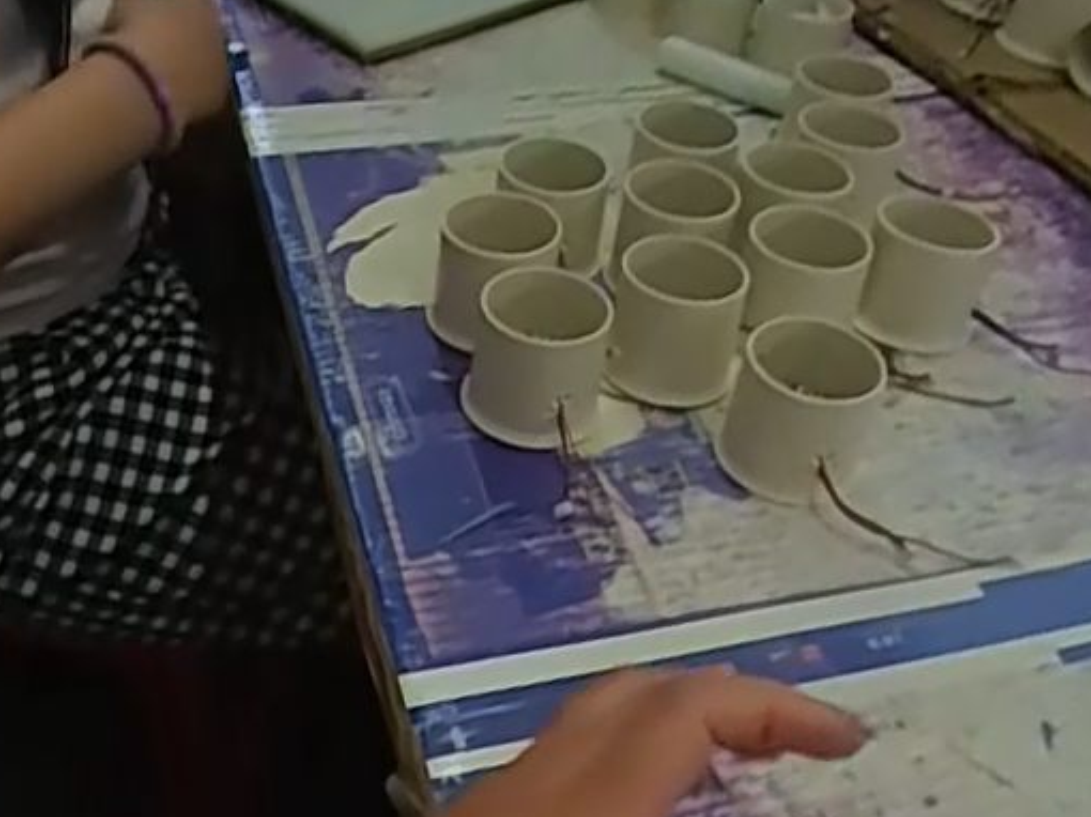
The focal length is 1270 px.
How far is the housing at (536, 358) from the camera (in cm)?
50.0
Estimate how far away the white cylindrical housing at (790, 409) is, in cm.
48.5
